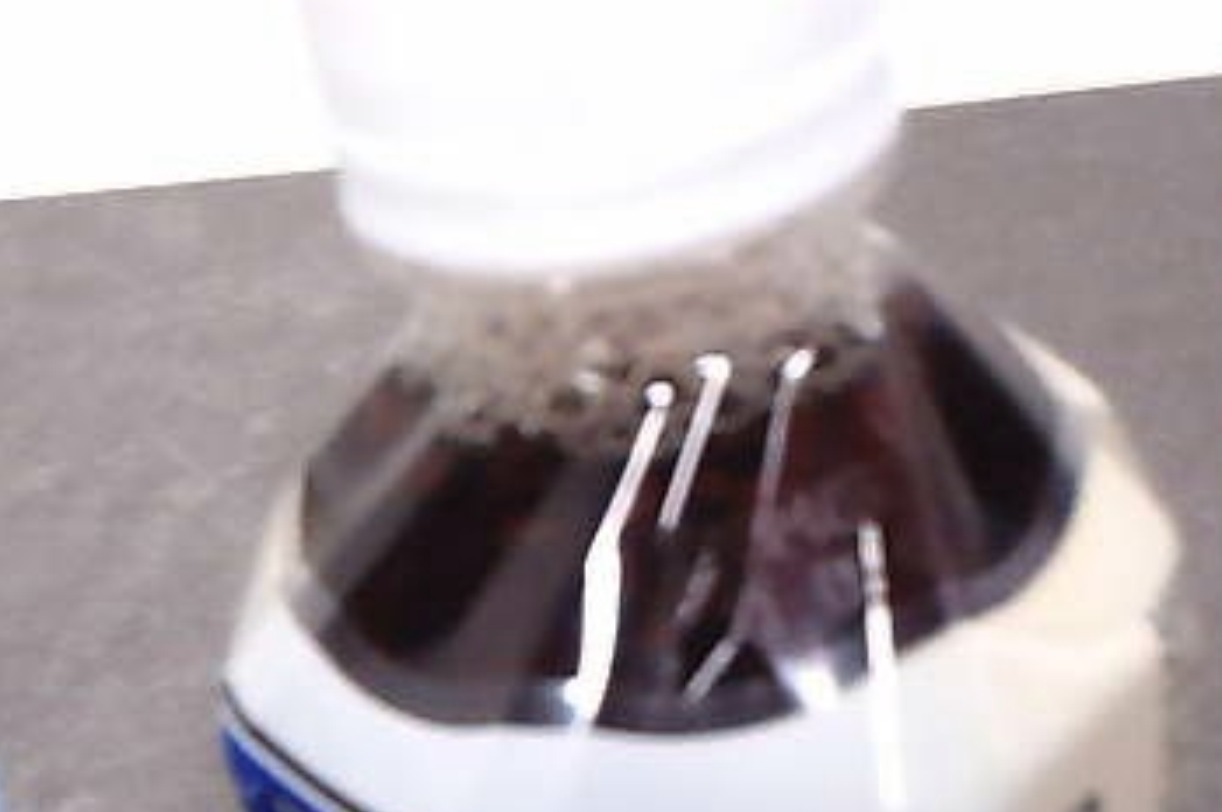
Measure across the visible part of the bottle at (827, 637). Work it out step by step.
Physical span ≈ 5.8 cm
Opposite edges: (232, 637), (1160, 637)
Apparent span = 1160 - 232 = 928 px
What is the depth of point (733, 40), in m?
0.107
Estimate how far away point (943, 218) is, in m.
0.518
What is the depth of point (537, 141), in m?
0.101
